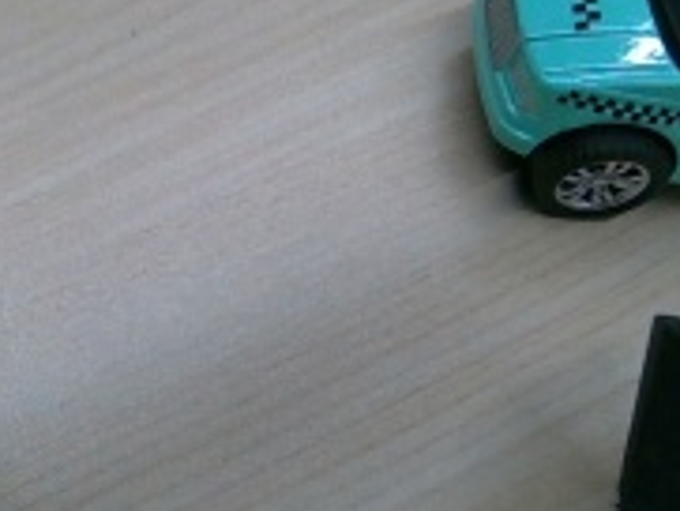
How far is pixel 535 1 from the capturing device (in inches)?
4.51

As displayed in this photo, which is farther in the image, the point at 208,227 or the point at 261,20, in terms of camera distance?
the point at 261,20

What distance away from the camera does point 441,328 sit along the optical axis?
113mm

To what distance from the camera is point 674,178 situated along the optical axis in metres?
0.120

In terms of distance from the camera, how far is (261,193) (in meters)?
0.118

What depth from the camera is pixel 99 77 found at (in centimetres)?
12.4

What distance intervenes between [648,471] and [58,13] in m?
0.106

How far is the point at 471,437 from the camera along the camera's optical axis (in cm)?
10.6

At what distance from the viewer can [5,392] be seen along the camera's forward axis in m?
0.097

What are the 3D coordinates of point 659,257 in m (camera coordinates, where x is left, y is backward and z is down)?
(-0.043, -0.124, 0.001)

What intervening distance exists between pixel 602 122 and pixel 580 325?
0.026 metres

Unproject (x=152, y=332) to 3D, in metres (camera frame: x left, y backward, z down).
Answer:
(0.025, -0.105, 0.010)

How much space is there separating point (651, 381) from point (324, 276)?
0.043 meters

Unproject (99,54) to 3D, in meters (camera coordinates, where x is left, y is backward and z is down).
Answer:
(0.038, -0.126, -0.032)

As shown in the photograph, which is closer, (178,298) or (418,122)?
(178,298)

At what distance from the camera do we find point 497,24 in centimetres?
12.0

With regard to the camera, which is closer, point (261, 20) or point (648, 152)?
point (648, 152)

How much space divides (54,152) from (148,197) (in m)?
0.016

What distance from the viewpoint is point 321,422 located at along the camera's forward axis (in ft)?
0.338

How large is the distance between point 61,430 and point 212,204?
3.9 cm
